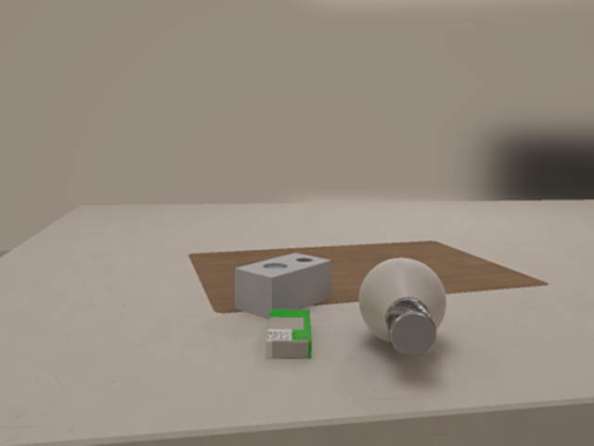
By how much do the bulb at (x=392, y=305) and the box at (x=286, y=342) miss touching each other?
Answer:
~33 mm
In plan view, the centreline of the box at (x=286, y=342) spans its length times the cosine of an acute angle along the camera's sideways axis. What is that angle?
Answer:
~90 degrees
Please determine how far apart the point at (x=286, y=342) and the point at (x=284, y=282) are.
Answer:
~77 mm
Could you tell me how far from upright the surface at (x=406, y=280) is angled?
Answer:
~60 degrees
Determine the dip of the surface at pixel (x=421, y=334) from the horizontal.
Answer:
~90 degrees
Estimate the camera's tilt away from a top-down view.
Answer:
~80 degrees
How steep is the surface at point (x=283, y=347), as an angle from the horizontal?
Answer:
~89 degrees
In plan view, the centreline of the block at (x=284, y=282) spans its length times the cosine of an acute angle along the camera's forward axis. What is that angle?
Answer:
~40 degrees
